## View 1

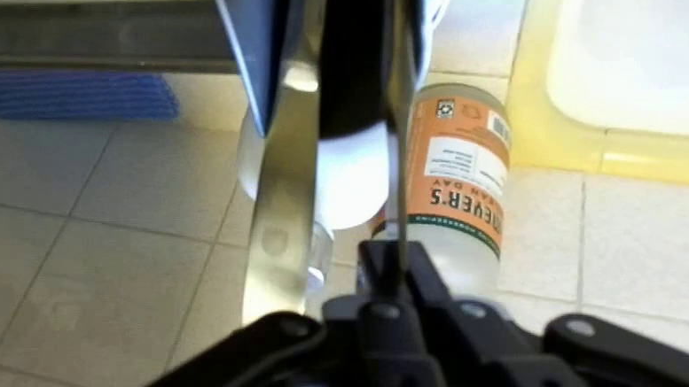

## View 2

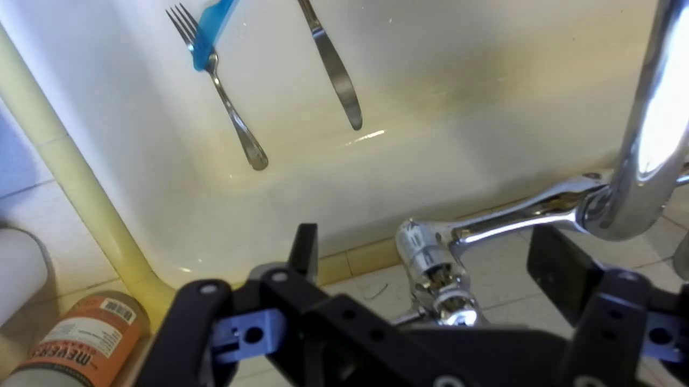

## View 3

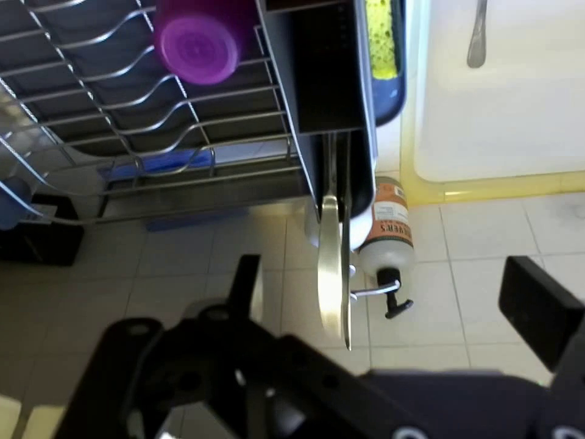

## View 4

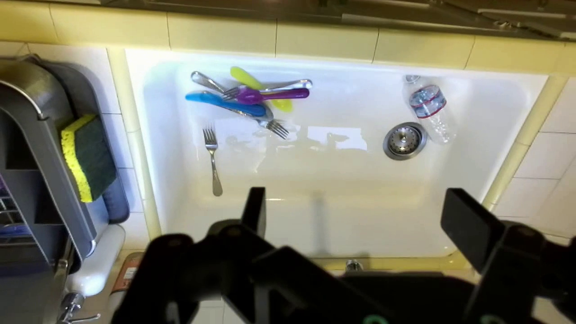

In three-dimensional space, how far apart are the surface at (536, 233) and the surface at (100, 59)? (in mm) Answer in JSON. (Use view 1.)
{"answer_mm": 270}

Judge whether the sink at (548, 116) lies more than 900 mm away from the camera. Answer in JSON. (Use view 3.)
{"answer": false}

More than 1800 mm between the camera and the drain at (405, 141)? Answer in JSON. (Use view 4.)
{"answer": false}

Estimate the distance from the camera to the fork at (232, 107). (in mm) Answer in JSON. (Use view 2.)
{"answer_mm": 492}

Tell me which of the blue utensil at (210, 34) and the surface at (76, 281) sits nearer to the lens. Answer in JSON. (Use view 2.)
{"answer": "surface at (76, 281)"}

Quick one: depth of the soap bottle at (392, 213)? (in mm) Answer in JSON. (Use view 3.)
{"answer_mm": 551}

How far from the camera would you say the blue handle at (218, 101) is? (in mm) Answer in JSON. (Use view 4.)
{"answer_mm": 716}

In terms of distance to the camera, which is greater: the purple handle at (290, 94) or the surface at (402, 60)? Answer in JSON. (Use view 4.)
{"answer": "purple handle at (290, 94)"}

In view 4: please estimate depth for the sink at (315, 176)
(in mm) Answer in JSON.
{"answer_mm": 862}

